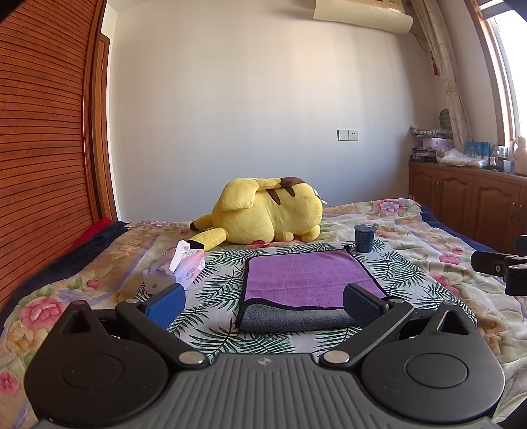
Which appears later when sweeping across the photo from left to right, the yellow plush toy or the dark blue cup? Answer: The dark blue cup.
If you counted objects on each side of the photo's vertical midline, which side's count, right or left, would include the dark blue cup? Answer: Right.
